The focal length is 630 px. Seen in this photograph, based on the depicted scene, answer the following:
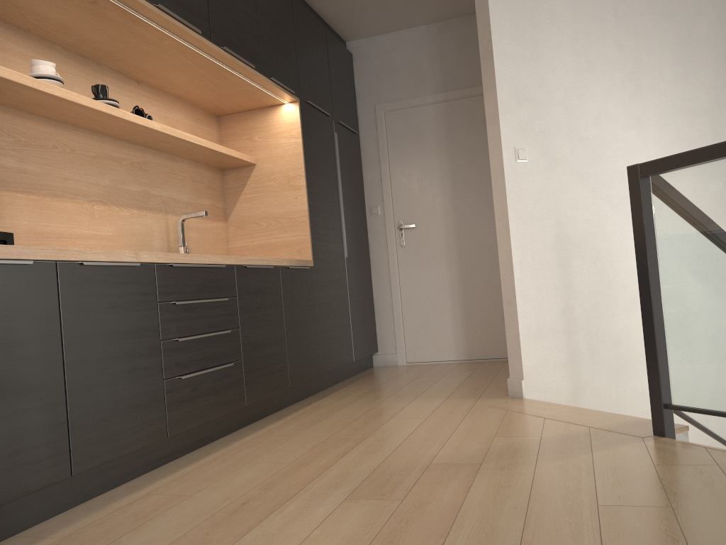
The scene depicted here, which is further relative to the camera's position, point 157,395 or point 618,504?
point 157,395

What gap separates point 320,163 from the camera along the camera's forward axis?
14.1 ft

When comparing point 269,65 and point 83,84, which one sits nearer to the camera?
point 83,84

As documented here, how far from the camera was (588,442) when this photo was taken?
2.30m

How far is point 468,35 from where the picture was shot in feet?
16.1

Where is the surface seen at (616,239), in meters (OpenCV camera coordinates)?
(1.45, -0.19, 3.60)

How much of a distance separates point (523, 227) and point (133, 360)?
80.0 inches

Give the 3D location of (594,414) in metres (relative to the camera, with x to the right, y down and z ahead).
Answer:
(1.01, 0.62, 2.75)

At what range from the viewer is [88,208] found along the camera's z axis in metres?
3.01

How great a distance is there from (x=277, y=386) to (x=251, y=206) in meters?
1.32

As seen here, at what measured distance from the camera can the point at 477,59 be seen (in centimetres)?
490

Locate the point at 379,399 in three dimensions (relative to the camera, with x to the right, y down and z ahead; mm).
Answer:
(95, 723, 3571)

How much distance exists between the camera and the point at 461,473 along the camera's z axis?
206cm

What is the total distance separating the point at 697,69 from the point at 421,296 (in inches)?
96.9

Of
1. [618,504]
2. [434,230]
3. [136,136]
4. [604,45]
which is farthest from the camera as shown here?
[434,230]

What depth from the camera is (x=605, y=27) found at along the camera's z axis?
3.67 meters

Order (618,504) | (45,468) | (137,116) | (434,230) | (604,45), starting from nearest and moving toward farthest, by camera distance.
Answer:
(618,504), (45,468), (137,116), (604,45), (434,230)

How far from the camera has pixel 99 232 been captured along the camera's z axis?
3.06m

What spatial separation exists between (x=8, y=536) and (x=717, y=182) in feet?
8.02

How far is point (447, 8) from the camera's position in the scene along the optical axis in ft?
15.7

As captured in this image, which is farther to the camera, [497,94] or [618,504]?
[497,94]

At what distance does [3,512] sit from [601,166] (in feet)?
10.7

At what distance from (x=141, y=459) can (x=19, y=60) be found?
176 cm
